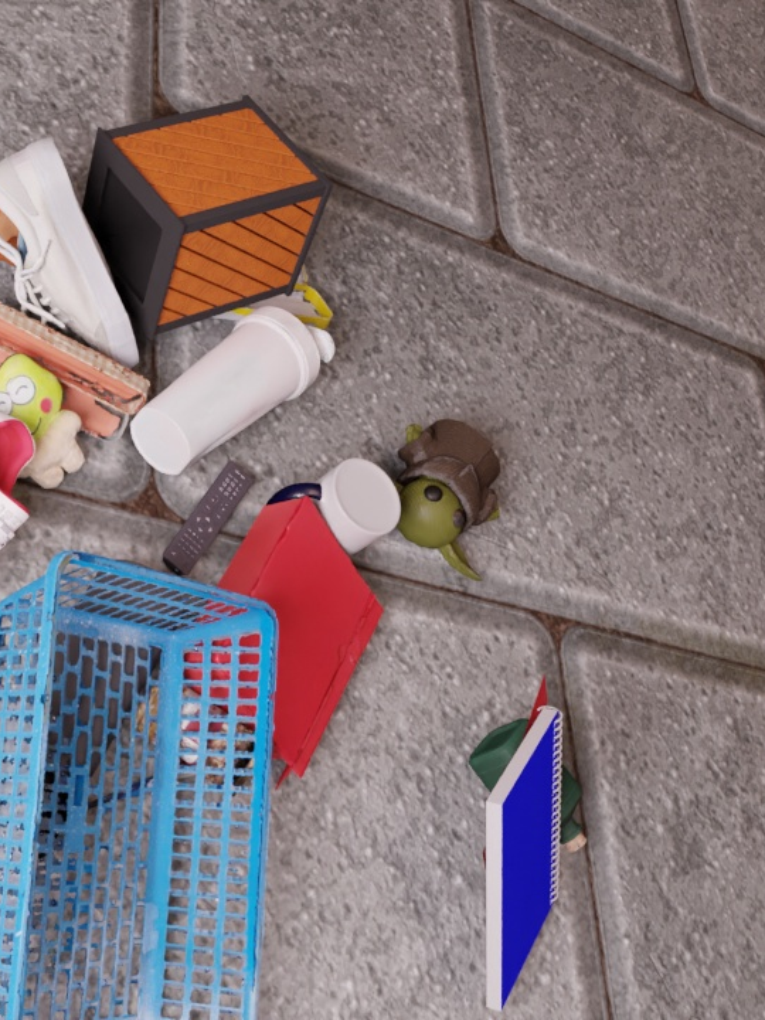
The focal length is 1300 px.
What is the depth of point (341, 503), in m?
1.20
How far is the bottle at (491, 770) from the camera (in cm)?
126.1
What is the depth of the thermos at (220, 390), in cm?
125.0
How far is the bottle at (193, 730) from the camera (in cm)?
107.5
